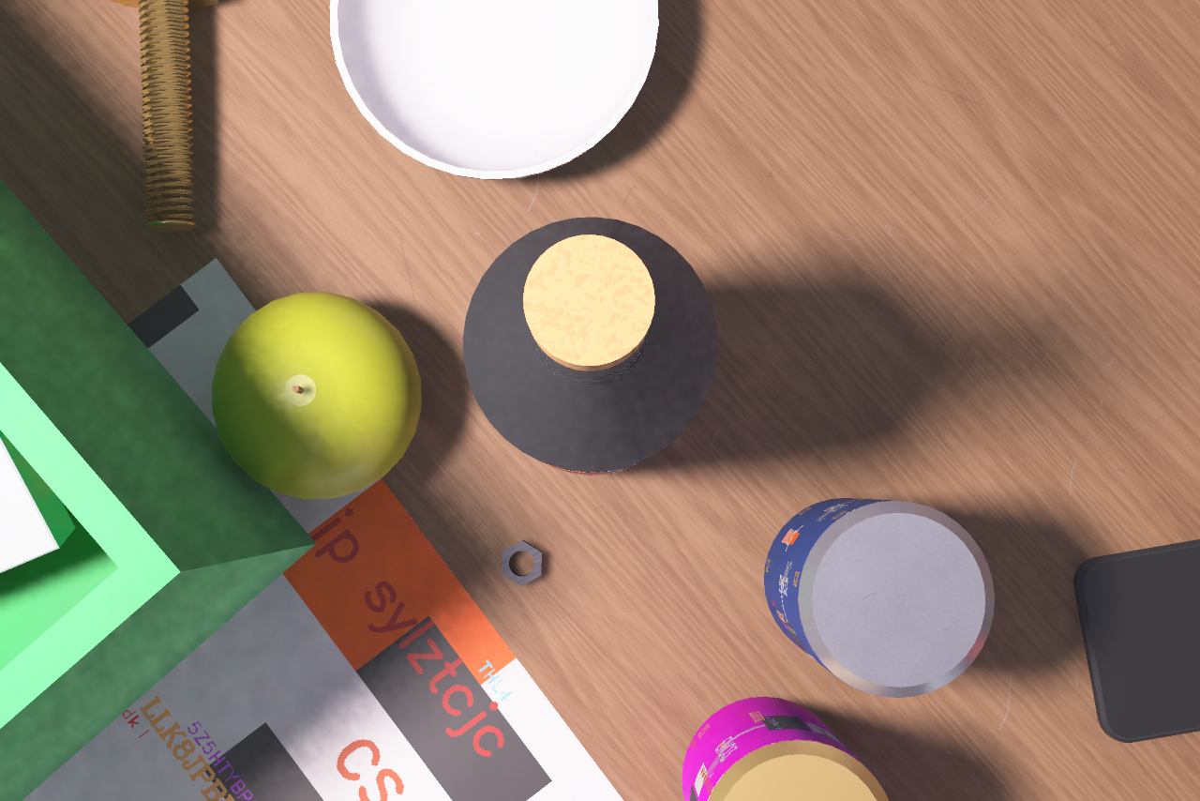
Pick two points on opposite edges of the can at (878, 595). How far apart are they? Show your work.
True size ≈ 6.5 cm
Endpoints: (874, 694), (883, 500)
Size in the image = √((883 − 874)² + (694 − 500)²) = 194 px
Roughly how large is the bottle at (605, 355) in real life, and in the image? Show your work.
True size ≈ 7.4 cm
Endpoints: (488, 268), (691, 419)
Size in the image = √((691 − 488)² + (419 − 268)²) = 253 px
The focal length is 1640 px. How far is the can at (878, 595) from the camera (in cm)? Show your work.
Distance = focal length × true size ÷ size in the image = 1640 × 6.5 ÷ 194 = 54.9 cm
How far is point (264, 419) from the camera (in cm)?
60.1
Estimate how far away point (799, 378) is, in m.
0.674
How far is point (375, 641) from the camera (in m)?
0.668
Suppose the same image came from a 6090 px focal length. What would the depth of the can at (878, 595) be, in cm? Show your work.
Distance = focal length × true size ÷ size in the image = 6090 × 6.5 ÷ 194 = 204.0 cm
